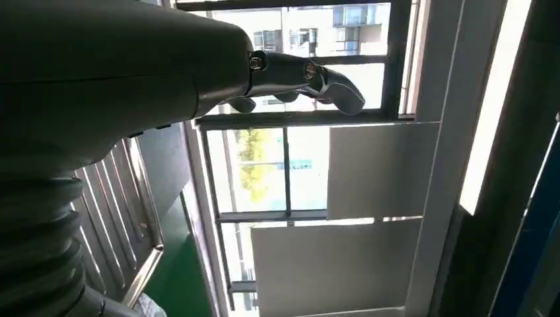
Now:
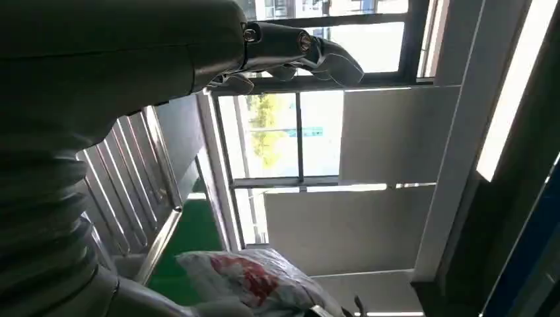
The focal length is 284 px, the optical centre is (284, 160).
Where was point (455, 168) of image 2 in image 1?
[440, 201]
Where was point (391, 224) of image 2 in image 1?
[380, 258]
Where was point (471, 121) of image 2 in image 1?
[452, 155]
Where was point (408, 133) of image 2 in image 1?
[393, 167]
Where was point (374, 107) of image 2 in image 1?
[359, 142]
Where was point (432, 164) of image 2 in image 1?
[418, 197]
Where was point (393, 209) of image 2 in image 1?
[381, 243]
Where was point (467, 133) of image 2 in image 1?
[449, 167]
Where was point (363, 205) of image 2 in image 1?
[351, 239]
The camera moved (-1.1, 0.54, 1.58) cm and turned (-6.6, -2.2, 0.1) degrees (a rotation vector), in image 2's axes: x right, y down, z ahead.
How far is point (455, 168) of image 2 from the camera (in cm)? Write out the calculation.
In image 1: (440, 201)
Lens distortion: small
With the camera's turn undone = (440, 201) rotated by (6.6, 2.2, -0.1) degrees = (453, 168)
Disparity in x = 453 − 455 = -2 px, too small to triangulate
Depth ≈ 210.6 cm
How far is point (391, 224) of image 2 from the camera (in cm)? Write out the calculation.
In image 1: (380, 258)
Lens distortion: small
With the camera's turn undone = (380, 258) rotated by (6.6, 2.2, -0.1) degrees = (389, 224)
Disparity in x = 389 − 391 = -2 px, too small to triangulate
Depth ≈ 239.1 cm
